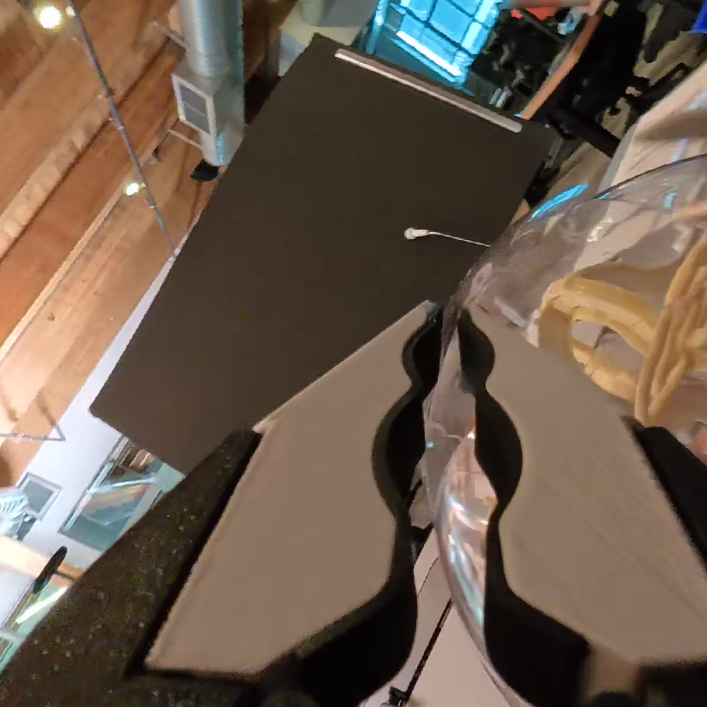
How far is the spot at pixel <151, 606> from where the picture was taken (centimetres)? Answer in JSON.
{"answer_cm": 7.3}

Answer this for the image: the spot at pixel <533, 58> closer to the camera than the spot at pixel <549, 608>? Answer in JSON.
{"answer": false}

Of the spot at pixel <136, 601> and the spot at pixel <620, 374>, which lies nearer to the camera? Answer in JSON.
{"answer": "spot at pixel <136, 601>"}

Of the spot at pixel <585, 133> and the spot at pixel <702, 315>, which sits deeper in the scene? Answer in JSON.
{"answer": "spot at pixel <585, 133>"}

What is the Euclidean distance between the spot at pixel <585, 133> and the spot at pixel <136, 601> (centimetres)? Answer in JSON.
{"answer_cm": 288.1}

